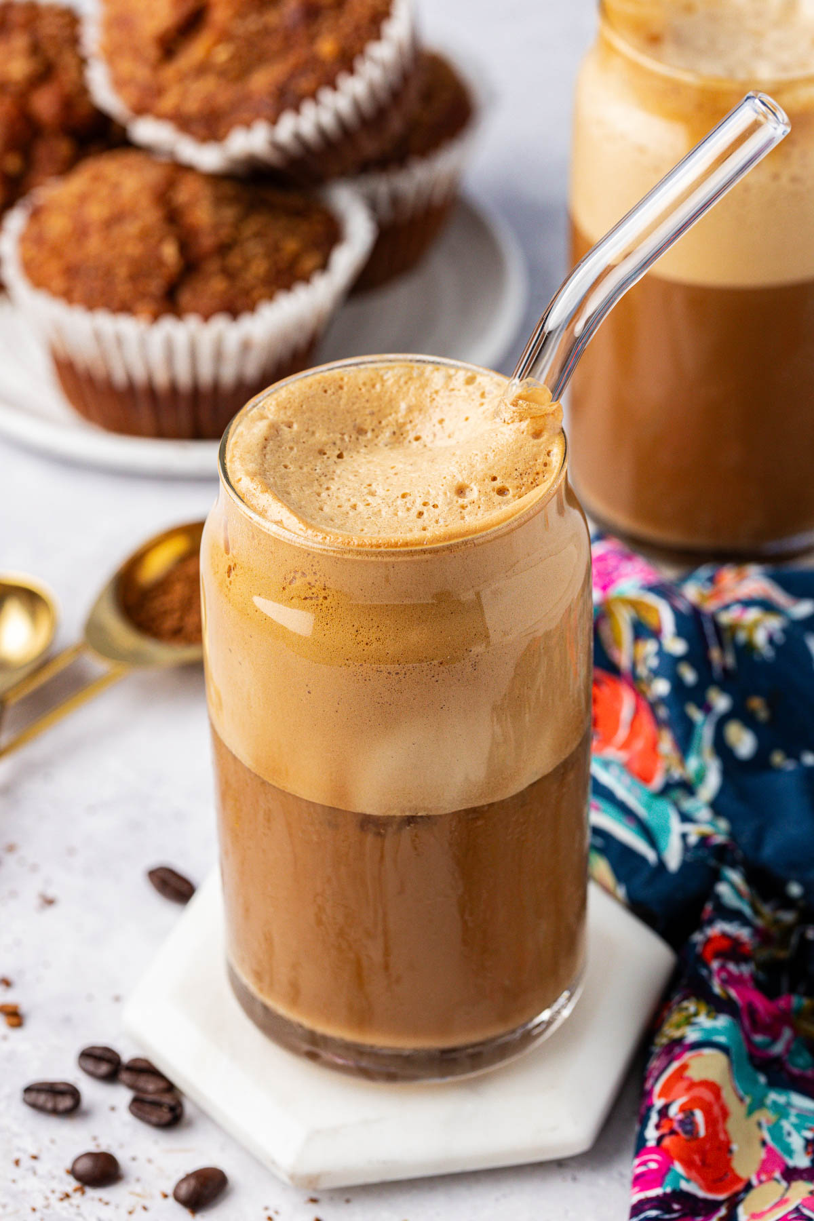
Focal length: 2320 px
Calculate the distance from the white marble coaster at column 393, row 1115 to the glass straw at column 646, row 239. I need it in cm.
17.2 cm

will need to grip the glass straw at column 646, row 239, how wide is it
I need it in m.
Just about 0.009 m.

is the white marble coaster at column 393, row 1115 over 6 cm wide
Yes

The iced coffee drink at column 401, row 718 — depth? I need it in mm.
I'd estimate 388 mm.

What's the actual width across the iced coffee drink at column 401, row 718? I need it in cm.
Close to 6.5 cm.

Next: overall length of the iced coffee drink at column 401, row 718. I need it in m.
Roughly 0.124 m.

